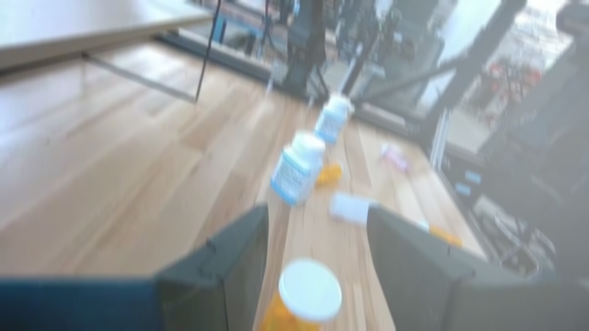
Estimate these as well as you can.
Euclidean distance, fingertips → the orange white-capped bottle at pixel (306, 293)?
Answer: 4.4 inches
